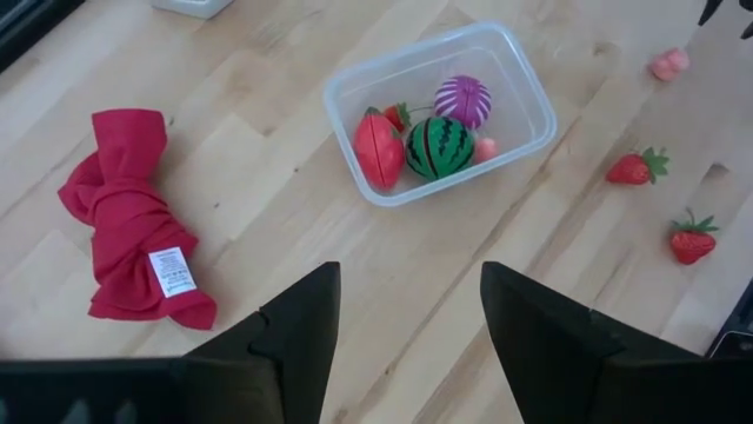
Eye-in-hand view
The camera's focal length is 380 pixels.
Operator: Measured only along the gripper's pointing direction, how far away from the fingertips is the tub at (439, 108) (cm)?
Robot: 28.4 centimeters
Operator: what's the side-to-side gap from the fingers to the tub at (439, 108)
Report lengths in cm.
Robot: Right 4.6 centimeters
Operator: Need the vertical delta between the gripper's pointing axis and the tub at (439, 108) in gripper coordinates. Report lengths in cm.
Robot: Up 2.7 centimeters
